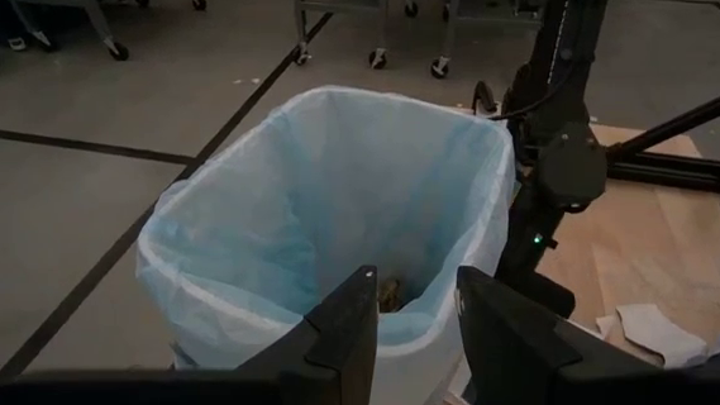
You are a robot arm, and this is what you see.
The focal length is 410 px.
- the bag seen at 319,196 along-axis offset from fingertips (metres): 0.251
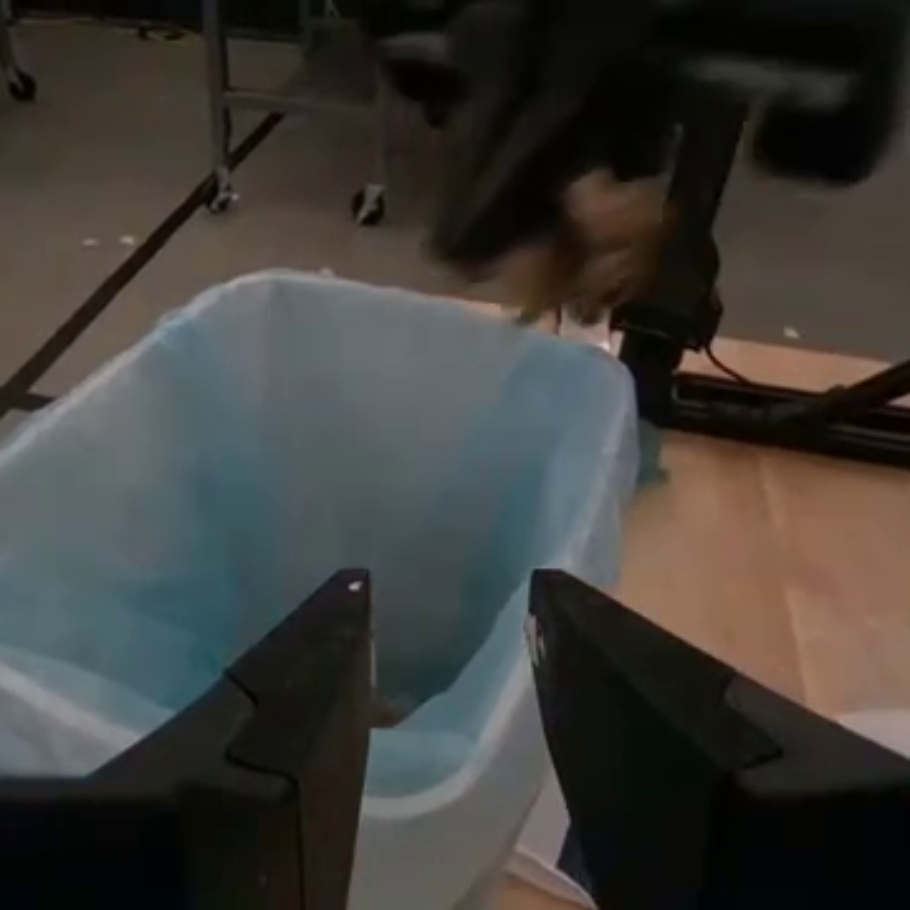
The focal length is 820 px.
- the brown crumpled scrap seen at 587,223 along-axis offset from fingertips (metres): 0.185
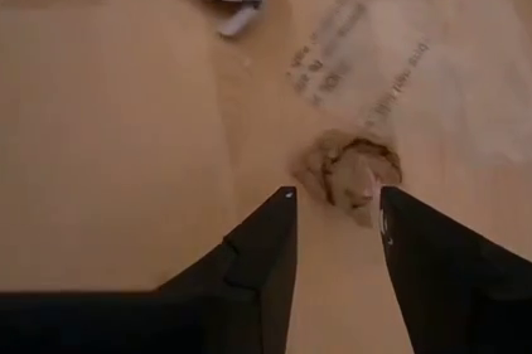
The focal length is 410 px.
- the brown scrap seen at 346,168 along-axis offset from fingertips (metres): 0.065
